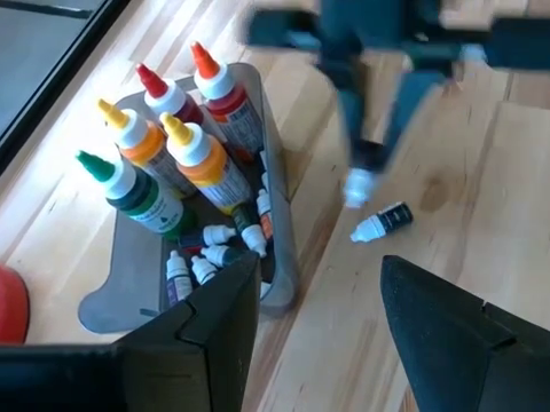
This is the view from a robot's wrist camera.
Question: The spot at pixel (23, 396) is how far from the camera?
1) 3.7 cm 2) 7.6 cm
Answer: 1)

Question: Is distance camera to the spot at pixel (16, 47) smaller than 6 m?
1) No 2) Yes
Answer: 2)

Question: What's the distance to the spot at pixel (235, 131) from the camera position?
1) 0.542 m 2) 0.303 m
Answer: 2)

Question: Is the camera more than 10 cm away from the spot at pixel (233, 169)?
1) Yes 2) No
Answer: 1)

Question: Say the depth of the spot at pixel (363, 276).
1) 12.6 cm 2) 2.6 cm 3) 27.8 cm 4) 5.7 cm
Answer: 3)

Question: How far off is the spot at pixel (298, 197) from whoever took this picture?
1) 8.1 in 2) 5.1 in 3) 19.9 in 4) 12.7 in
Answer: 4)

